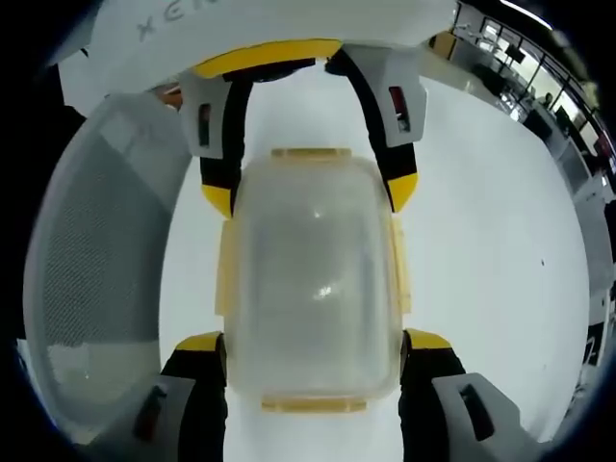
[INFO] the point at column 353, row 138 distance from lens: 25.0 cm
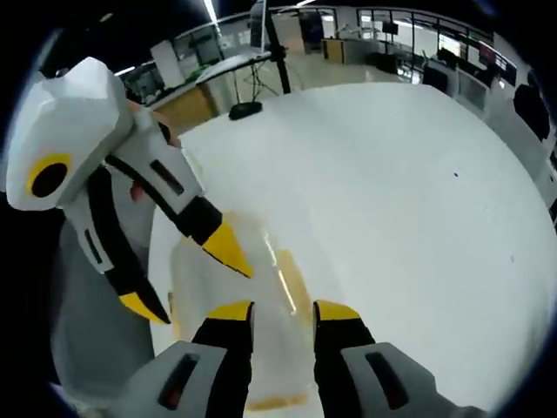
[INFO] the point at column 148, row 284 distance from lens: 11.5 cm
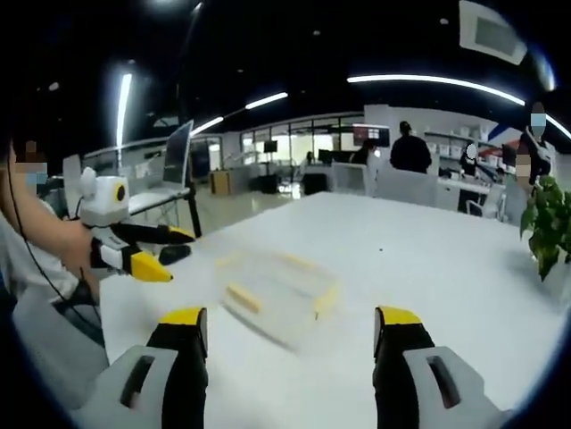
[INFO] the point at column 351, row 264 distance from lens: 39.6 cm
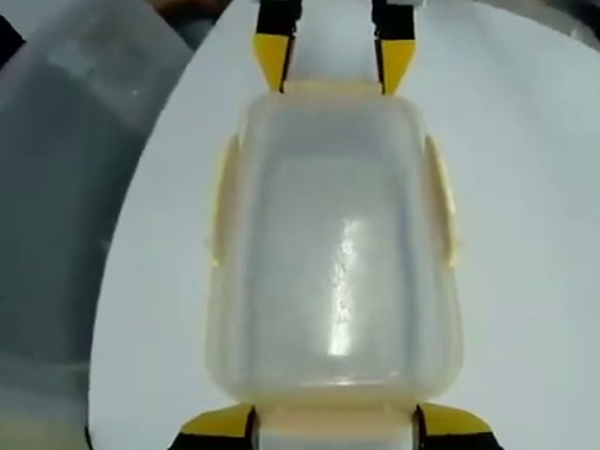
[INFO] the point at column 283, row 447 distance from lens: 15.7 cm
